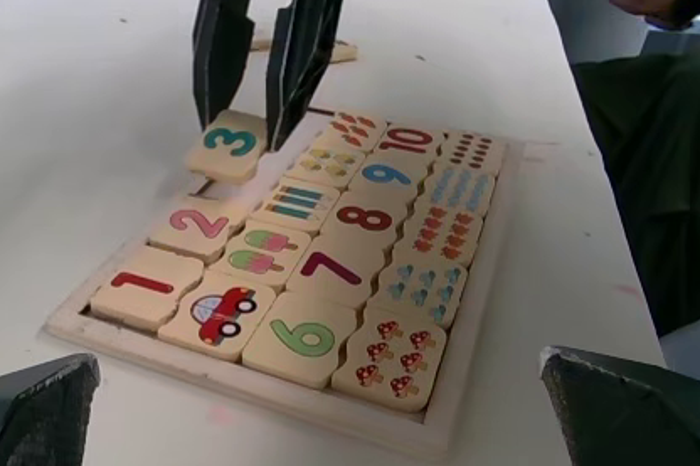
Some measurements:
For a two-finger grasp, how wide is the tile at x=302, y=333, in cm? Roughly 2.6 centimeters.
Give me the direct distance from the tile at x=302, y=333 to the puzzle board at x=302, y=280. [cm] Roughly 2.8 centimeters.
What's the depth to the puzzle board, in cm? Roughly 22.8 centimeters.
